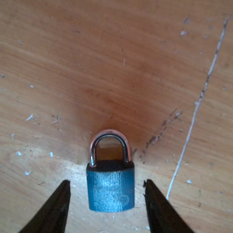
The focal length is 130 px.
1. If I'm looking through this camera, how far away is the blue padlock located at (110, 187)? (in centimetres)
9.8 centimetres
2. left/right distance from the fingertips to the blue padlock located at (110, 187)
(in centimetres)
Right by 0.4 centimetres
